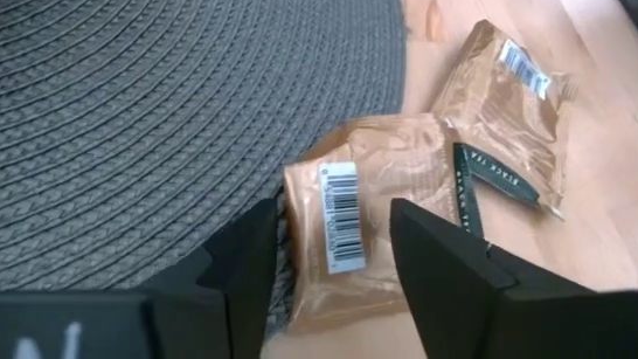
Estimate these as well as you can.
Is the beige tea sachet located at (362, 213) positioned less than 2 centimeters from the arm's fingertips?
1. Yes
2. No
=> 1
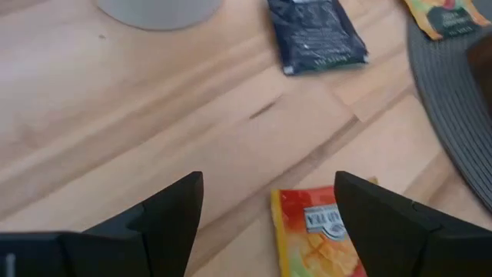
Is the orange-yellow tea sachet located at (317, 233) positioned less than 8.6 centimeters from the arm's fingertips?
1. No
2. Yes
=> 2
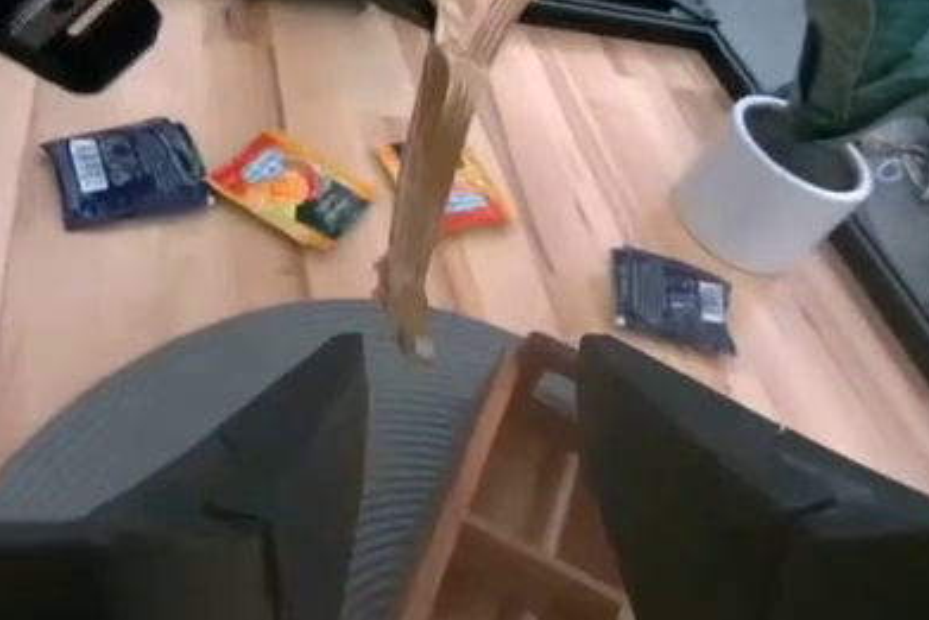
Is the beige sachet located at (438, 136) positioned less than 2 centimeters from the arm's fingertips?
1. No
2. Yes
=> 1
